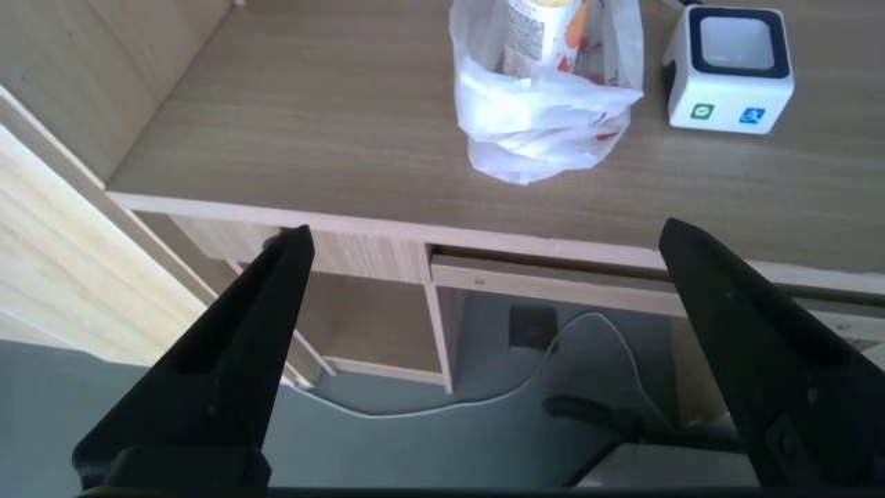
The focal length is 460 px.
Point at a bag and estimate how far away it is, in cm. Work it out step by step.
Pixel: (545, 96)
Endpoints: (455, 92), (642, 92)
Apparent size = 642 - 455 = 187 px
Actual size ~ 15.8 cm
Distance from the camera = focal length * actual size / apparent size = 460 * 15.8 / 187 = 38.9 cm
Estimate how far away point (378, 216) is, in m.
0.408
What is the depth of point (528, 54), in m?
0.402
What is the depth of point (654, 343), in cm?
104.2
